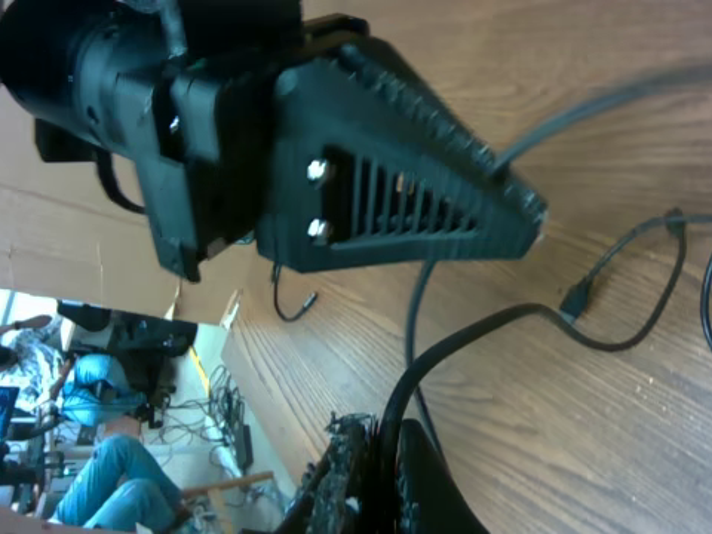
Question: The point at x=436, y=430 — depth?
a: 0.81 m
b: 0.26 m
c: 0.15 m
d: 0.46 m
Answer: d

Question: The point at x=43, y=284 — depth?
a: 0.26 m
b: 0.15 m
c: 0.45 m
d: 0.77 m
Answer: d

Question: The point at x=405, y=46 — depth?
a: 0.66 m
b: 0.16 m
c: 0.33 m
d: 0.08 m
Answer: a

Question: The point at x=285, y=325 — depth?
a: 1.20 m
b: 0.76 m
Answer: b

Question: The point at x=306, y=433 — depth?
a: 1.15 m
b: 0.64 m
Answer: b

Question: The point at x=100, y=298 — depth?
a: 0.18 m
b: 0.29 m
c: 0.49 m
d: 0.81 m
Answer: d

